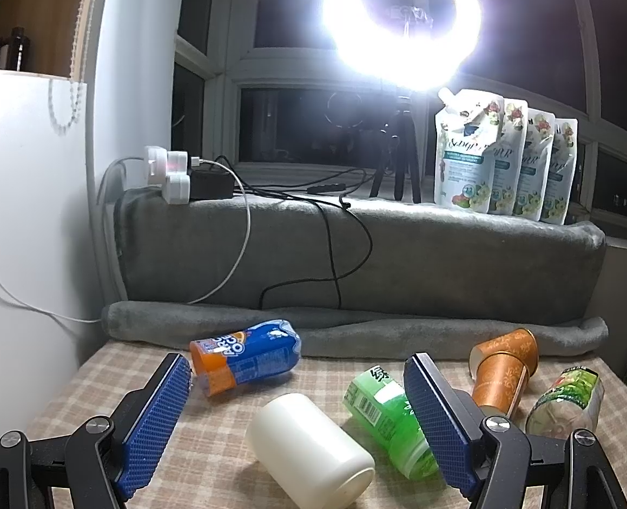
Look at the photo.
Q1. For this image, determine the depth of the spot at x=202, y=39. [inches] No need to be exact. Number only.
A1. 38

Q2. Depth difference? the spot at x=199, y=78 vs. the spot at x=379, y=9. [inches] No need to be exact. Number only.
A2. 22

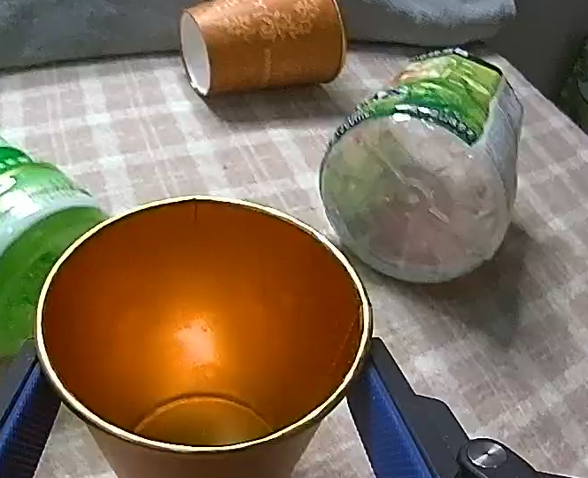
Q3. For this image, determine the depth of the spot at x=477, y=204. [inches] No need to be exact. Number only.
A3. 8

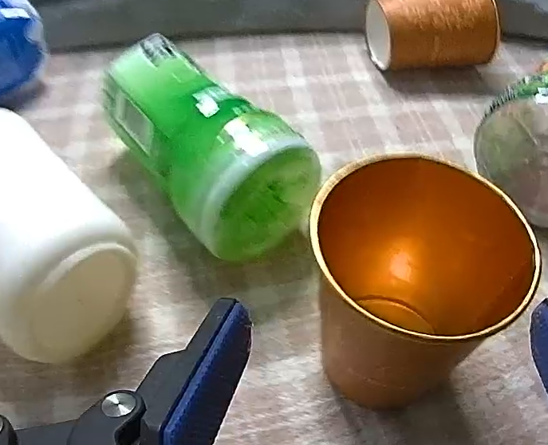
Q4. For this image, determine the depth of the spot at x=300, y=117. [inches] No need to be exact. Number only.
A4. 12

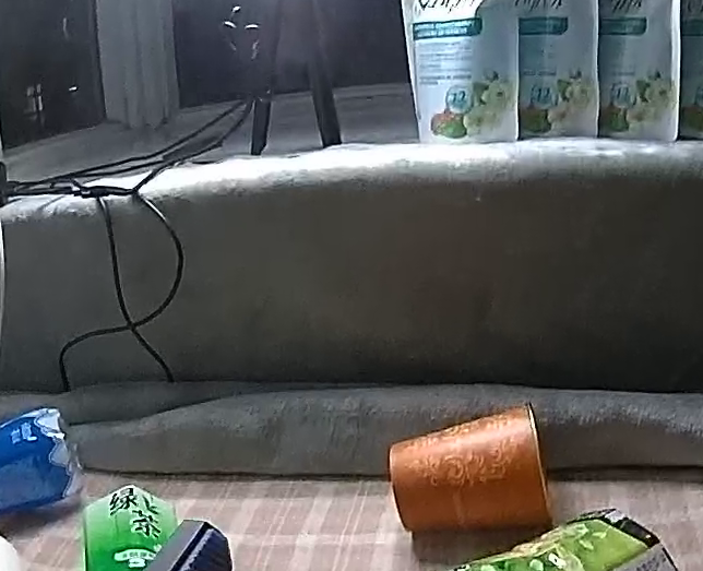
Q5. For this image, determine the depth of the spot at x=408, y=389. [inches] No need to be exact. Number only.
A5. 18

